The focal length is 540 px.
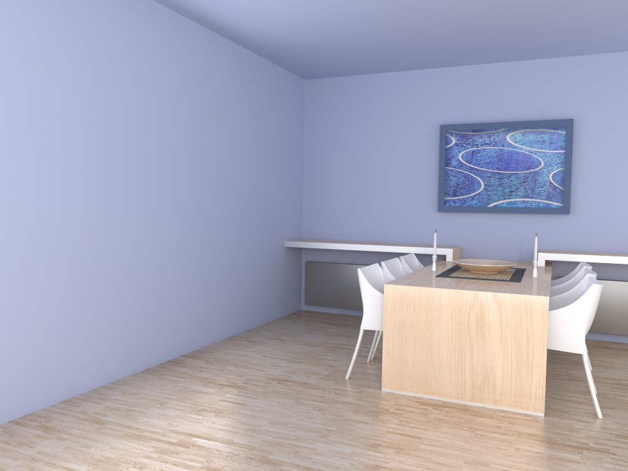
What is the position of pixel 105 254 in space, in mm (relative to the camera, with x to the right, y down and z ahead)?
(-1388, 128, 3616)

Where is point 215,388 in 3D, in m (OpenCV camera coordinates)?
(-0.66, 1.02, 3.62)

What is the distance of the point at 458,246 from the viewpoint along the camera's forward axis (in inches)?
219

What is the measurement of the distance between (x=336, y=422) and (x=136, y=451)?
3.54 feet

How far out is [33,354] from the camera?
3.14m

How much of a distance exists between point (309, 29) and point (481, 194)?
7.80ft

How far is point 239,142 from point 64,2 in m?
2.06

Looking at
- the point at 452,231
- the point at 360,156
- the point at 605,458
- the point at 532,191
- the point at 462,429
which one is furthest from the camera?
the point at 360,156

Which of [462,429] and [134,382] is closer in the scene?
[462,429]

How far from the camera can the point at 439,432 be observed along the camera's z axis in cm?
298

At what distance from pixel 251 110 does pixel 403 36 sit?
5.16 ft

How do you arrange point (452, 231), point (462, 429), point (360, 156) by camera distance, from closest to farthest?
point (462, 429) < point (452, 231) < point (360, 156)

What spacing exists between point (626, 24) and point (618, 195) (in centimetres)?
155

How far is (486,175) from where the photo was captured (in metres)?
5.48

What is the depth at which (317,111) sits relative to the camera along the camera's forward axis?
6272mm

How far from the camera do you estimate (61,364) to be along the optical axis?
332cm

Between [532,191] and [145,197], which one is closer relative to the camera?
[145,197]

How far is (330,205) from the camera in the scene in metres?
6.25

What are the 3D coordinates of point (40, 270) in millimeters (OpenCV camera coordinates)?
(-1591, 202, 3168)

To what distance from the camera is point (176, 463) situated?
2.56 m

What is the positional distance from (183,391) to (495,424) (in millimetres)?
1947

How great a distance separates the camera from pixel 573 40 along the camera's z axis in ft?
15.4

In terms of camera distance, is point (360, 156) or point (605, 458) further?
point (360, 156)
